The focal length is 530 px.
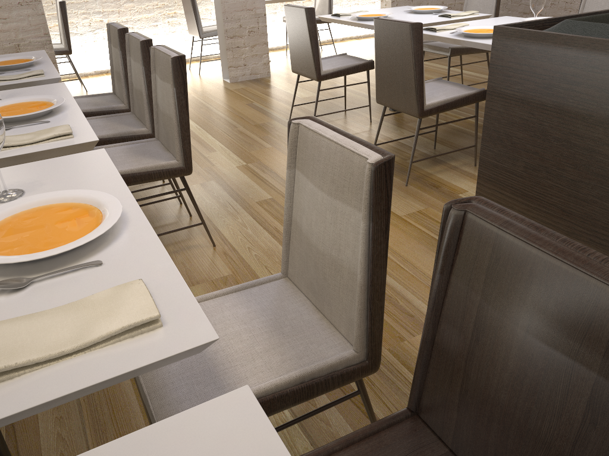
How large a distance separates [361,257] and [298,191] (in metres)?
0.31

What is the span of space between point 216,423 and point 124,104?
288 cm

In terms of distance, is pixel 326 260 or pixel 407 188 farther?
pixel 407 188

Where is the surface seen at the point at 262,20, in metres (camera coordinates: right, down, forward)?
(-0.44, -1.97, 5.58)

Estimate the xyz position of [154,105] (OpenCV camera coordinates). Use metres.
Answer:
(-0.72, -0.48, 2.51)

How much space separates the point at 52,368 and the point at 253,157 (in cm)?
292

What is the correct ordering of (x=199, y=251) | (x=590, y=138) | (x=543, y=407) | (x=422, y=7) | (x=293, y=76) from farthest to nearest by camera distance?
(x=293, y=76) → (x=422, y=7) → (x=199, y=251) → (x=590, y=138) → (x=543, y=407)

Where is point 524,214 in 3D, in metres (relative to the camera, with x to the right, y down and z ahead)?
(0.87, 0.03, 2.07)

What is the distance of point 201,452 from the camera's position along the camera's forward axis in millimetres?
610

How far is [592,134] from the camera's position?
1.73 m

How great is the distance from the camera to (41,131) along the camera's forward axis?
1729 mm

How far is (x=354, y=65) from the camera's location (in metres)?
3.92

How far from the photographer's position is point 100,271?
97 centimetres

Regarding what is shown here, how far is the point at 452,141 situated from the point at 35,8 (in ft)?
12.2

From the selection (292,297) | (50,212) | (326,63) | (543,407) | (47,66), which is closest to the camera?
(543,407)

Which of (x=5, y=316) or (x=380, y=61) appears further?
(x=380, y=61)

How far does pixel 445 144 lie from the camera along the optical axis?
366 cm

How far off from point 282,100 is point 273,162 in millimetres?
1598

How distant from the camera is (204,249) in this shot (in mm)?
2527

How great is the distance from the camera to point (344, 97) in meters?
4.44

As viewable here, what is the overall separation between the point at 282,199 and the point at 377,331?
188 centimetres

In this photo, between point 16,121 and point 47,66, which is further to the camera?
point 47,66

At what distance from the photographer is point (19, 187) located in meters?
1.34
